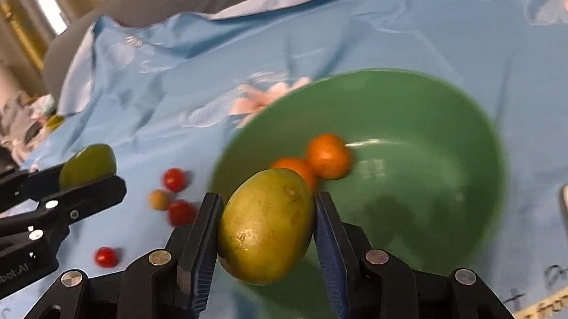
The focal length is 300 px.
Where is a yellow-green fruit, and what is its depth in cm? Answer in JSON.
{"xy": [265, 230], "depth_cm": 9.5}
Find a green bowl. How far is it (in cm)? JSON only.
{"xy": [423, 185], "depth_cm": 22.3}
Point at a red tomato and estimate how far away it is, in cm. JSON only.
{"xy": [175, 180], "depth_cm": 33.2}
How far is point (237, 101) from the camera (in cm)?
37.2
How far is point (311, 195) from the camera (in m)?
0.112
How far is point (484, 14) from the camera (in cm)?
38.0
